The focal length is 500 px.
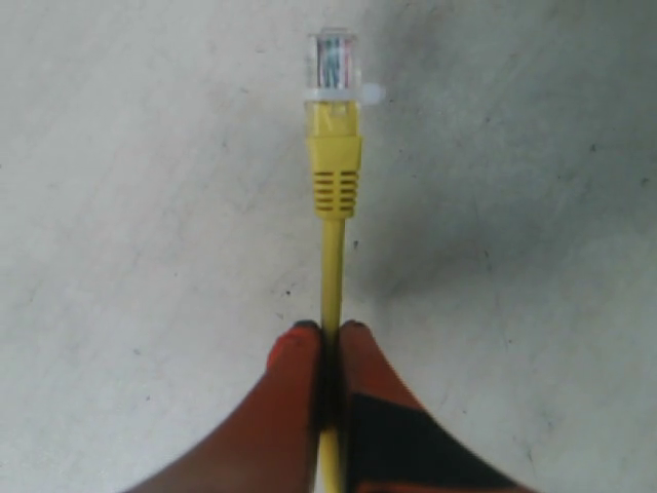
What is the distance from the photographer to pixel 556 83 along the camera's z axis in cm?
15.1

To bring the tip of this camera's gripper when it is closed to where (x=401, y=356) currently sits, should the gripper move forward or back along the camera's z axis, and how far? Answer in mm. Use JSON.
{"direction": "forward", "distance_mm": 30}

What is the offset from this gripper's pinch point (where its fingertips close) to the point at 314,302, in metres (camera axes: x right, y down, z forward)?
(-0.005, -0.009, 0.030)

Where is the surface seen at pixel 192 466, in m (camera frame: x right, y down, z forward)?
(-0.016, 0.030, 0.062)

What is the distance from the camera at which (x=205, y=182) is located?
149mm

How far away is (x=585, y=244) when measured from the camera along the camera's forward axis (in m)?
0.151

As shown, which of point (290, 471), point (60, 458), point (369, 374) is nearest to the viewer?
point (290, 471)

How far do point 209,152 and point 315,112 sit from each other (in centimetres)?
6.0

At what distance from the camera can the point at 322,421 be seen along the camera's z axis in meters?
0.111

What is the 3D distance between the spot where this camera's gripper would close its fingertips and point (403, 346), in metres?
0.037

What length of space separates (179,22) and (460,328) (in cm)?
12.2

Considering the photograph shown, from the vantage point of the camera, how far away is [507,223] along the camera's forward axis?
0.150 meters

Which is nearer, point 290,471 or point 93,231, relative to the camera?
point 290,471

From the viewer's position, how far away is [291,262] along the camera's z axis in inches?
5.87

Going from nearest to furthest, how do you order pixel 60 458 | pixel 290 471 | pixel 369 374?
pixel 290 471 < pixel 369 374 < pixel 60 458

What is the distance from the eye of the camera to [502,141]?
0.150m

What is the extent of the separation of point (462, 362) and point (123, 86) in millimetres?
128

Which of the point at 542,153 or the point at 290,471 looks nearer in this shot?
the point at 290,471

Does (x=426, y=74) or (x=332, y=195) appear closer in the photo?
(x=332, y=195)

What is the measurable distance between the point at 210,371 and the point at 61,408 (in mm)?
44

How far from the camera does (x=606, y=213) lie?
151mm

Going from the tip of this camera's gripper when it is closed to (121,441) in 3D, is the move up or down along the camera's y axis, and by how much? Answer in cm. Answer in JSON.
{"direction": "down", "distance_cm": 3.1}

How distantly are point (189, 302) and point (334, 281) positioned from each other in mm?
58

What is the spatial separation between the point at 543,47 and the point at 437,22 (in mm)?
32

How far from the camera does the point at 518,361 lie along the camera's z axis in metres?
0.150

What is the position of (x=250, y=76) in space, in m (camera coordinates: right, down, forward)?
(-0.022, -0.043, 0.149)

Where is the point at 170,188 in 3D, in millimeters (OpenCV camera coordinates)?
(-46, -10, 149)
